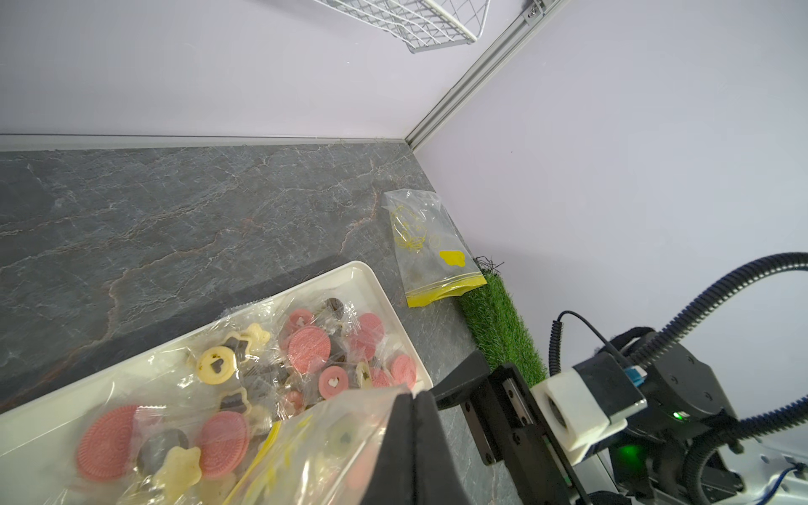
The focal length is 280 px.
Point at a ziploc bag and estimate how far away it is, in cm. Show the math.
Pixel: (439, 269)
Endpoints: (420, 190), (448, 296)
Apparent size = √((448 - 420)² + (296 - 190)²) = 110 px
True size ≈ 19.8 cm
Depth = focal length × true size / apparent size = 280 × 19.8 / 110 = 50.4 cm
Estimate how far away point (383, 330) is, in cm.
40.3
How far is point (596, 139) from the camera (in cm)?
58.4
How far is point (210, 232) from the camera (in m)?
0.323
